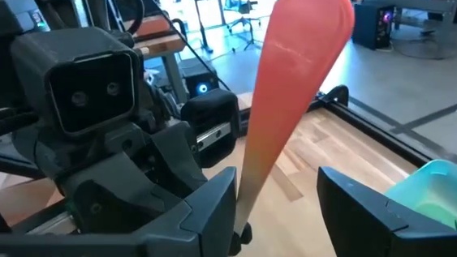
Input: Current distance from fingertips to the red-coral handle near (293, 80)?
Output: 0.055 m
